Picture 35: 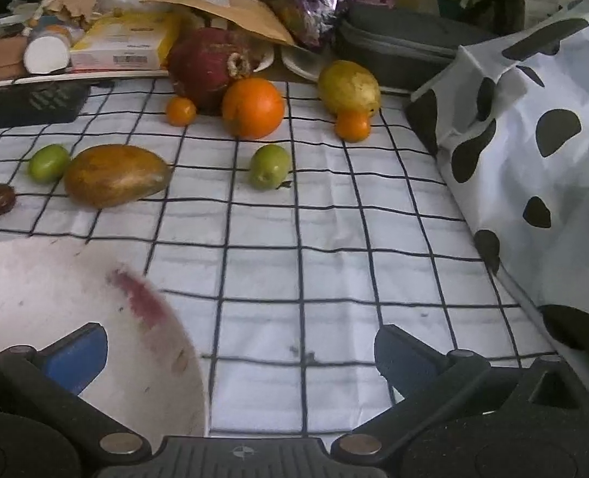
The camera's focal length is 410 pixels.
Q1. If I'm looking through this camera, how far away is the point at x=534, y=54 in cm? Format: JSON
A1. {"result_cm": 30.1}

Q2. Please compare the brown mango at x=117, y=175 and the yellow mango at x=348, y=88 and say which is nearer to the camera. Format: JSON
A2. {"result": "brown mango"}

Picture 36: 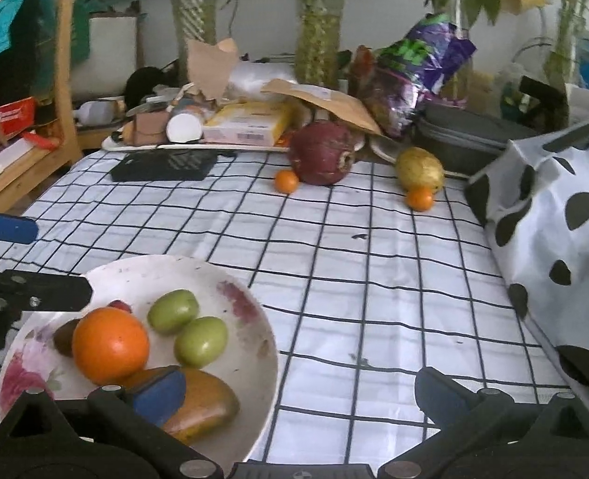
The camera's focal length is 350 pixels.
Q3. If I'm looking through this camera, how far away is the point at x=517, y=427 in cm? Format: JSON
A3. {"result_cm": 6.5}

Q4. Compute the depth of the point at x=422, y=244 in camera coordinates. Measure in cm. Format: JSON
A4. {"result_cm": 32.4}

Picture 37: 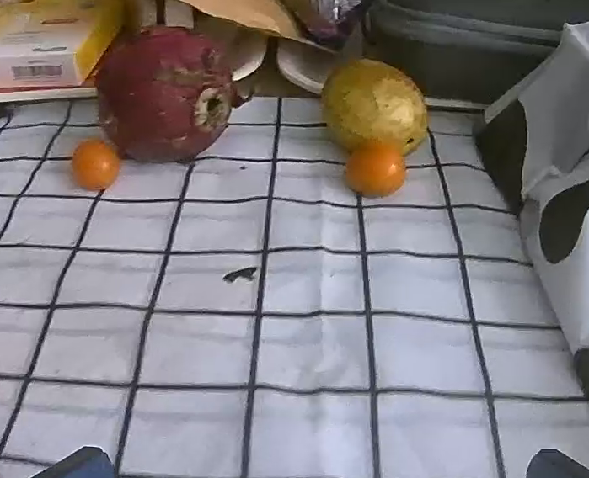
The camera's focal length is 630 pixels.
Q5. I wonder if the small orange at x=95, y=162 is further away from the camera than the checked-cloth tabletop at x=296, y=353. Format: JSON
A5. {"result": true}

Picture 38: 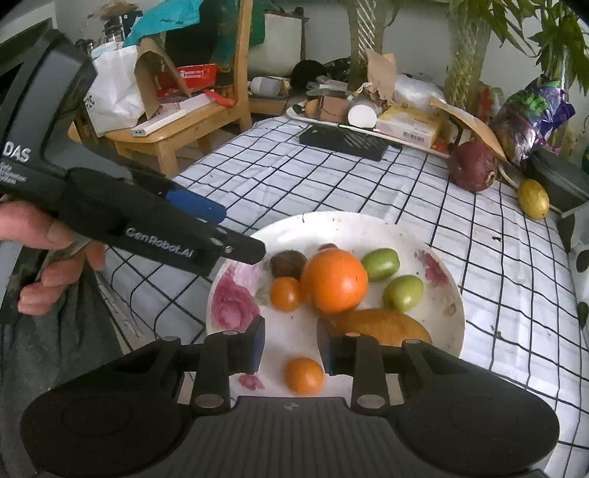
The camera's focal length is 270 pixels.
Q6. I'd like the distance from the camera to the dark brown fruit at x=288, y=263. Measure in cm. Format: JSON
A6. {"result_cm": 23.3}

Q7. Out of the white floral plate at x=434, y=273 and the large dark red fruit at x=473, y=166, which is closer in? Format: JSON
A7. {"result": "white floral plate"}

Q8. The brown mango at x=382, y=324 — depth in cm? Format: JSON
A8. {"result_cm": 17.4}

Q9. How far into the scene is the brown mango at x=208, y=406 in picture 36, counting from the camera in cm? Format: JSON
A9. {"result_cm": 16.5}

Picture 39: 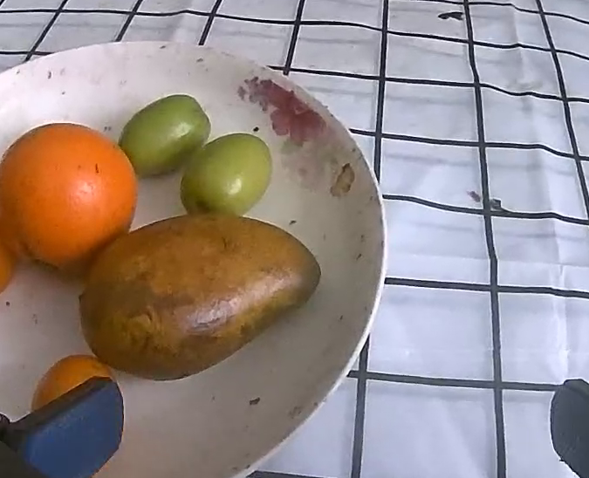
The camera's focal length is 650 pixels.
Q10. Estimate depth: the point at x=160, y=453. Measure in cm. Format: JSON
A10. {"result_cm": 18.9}

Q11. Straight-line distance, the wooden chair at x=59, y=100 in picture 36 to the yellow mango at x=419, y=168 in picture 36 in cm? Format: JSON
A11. {"result_cm": 90.8}

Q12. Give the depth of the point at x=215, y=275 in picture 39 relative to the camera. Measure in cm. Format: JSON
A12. {"result_cm": 19.3}

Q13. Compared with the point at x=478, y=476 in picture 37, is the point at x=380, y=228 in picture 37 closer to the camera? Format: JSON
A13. {"result": false}

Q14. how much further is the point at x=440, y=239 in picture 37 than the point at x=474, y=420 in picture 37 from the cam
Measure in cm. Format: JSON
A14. {"result_cm": 8.0}

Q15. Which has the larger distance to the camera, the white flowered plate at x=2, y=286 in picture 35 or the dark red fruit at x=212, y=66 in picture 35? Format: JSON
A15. {"result": "dark red fruit"}

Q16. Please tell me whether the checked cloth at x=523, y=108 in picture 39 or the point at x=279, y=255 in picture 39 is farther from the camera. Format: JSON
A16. {"result": "checked cloth at x=523, y=108 in picture 39"}

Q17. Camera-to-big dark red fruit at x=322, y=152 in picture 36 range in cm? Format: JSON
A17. {"result_cm": 37.4}

